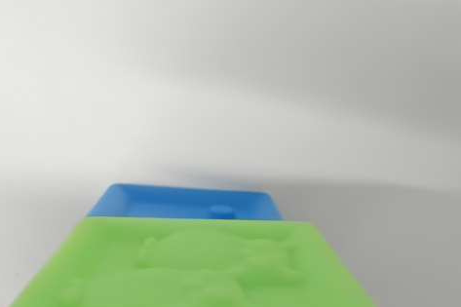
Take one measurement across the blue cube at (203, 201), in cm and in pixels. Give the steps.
True size ≈ 5.5 cm
Edges: (99, 199), (275, 204)
Apparent size = sqrt((275 - 99)^2 + (204 - 199)^2) = 176 px
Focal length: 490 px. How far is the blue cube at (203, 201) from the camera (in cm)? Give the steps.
Depth = focal length * true size / apparent size = 490 * 5.5 / 176 = 15.3 cm
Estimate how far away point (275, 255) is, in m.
0.10
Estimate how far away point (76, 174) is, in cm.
16.6
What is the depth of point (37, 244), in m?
0.17
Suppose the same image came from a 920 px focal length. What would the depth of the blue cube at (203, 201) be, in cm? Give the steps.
Depth = focal length * true size / apparent size = 920 * 5.5 / 176 = 28.8 cm
